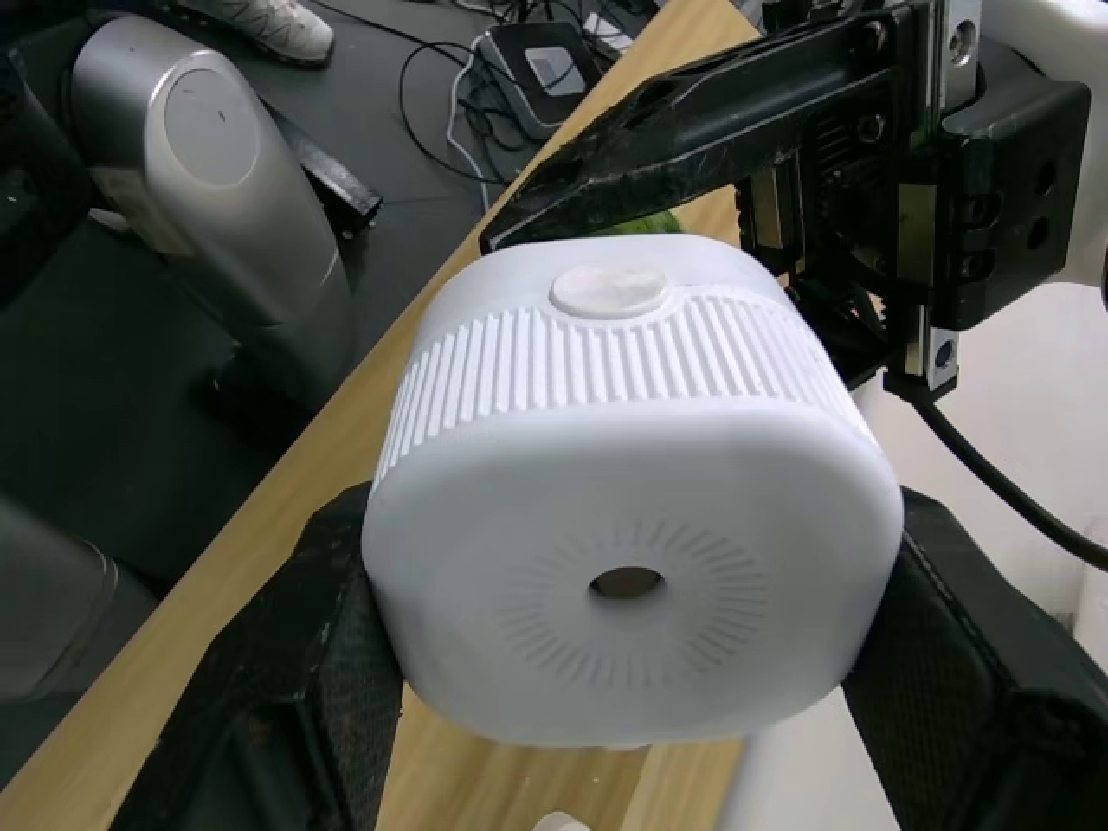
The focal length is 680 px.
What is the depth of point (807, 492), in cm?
6.7
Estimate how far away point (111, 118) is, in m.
0.314
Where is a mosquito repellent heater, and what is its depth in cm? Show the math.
Position in the image: (636, 515)
Edge pixels: (373, 490), (897, 490)
Span in the image = 897 - 373 = 524 px
Actual span ~ 5.4 cm
Distance from the camera = focal length * actual span / span in the image = 680 * 5.4 / 524 = 7.0 cm
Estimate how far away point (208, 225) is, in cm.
35.5
